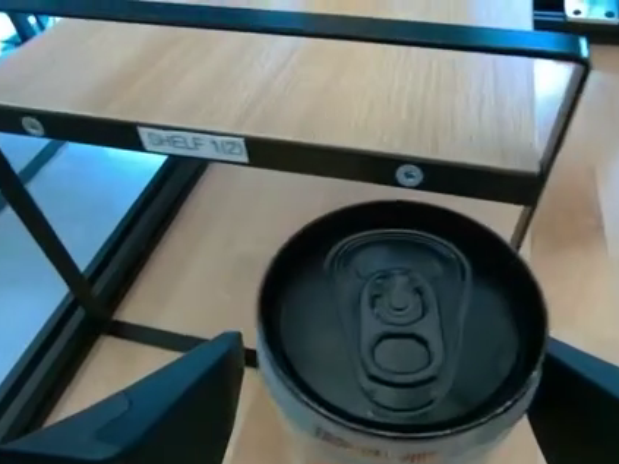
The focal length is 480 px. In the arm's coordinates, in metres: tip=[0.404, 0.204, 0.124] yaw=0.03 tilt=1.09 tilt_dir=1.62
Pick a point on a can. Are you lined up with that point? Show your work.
Can: pixel (403, 312)
Where the gripper would land if it went straight down: (374, 351)
Error right in the picture ≈ 0.005 m
Error up in the picture ≈ -0.008 m, after correcting for the viewing angle (in raw pixels, the point is above the landing spot)
Picture right, in the arm's axes = (cos(yaw), sin(yaw)) = (cos(0.03), sin(0.03)) = (1.000, 0.030)
Picture up, in the arm's axes = (-sin(yaw), cos(yaw)) = (-0.030, 1.000)
Move = error right × picture right + error up × picture up = 0.005 × (1.000, 0.030) + (-0.008) × (-0.030, 1.000) = (0.005, -0.008) m
Target = tip + move = (0.404, 0.204) + (0.005, -0.008) = (0.409, 0.196) m
Distance to move = √(0.005² + (-0.008)²) = 0.009 m
Lined up (within 0.02 m)? 0.009 < 0.02, so yes
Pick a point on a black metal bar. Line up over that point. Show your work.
Black metal bar: pixel (555, 46)
Where the gripper would land if it went straight down: (374, 351)
Error right in the picture ≈ 0.041 m
Error up in the picture ≈ 0.045 m
Picture right, in the arm's axes = (cos(yaw), sin(yaw)) = (cos(0.03), sin(0.03)) = (1.000, 0.030)
Picture up, in the arm's axes = (-sin(yaw), cos(yaw)) = (-0.030, 1.000)
Move = error right × picture right + error up × picture up = 0.041 × (1.000, 0.030) + 0.045 × (-0.030, 1.000) = (0.040, 0.046) m
Target = tip + move = (0.404, 0.204) + (0.040, 0.046) = (0.444, 0.250) m
Distance to move = √(0.040² + 0.046²) = 0.061 m
Lined up before the move (within 0.02 m)? 0.061 ≥ 0.02, so no
